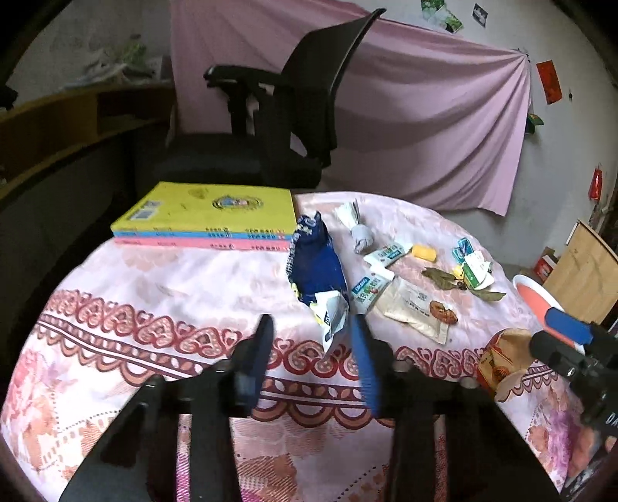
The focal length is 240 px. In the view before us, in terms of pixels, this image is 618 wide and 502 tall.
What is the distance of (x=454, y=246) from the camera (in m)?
0.302

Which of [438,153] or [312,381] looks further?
[438,153]

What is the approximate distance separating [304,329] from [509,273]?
2.062 meters

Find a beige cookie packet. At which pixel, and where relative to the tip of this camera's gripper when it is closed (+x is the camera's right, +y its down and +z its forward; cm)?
[417, 308], offset (8.9, 0.5, 4.9)

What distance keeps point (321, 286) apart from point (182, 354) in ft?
0.336

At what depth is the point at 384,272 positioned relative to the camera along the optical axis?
214 mm

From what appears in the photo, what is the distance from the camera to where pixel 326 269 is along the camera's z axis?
0.181 metres

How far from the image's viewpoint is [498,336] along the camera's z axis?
0.127 m

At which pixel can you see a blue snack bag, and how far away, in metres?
(315, 270), 0.178 metres

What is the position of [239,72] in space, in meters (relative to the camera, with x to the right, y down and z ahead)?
(-0.112, -0.299, 0.277)

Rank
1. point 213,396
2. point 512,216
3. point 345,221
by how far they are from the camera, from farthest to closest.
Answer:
point 512,216, point 345,221, point 213,396

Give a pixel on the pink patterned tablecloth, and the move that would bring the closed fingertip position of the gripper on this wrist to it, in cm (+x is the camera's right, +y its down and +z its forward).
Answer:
(155, 294), offset (-11.4, -1.0, 1.7)

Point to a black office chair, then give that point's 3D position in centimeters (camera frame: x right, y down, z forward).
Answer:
[278,115], at (-5.7, -26.1, 36.8)

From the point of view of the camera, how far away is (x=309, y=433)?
9.8 centimetres

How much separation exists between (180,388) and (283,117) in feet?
1.421

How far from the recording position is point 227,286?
0.173 meters

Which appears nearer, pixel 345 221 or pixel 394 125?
pixel 345 221

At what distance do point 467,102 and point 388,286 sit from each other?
4.012ft

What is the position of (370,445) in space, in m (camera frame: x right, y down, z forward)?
(0.032, 0.099, 0.095)

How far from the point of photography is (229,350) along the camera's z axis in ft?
0.416

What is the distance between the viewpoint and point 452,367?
13.7cm
